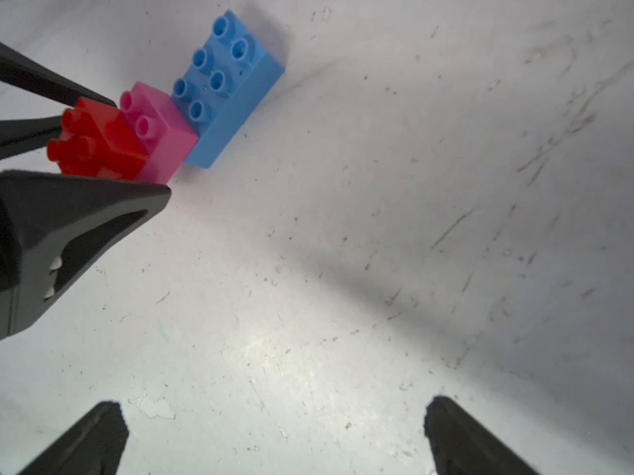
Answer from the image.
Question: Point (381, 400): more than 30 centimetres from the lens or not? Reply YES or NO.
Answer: NO.

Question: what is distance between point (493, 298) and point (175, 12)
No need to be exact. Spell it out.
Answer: Twenty-one centimetres.

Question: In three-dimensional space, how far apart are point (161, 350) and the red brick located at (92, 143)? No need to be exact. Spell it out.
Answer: Twelve centimetres.

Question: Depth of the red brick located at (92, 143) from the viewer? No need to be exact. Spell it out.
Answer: Twelve centimetres.

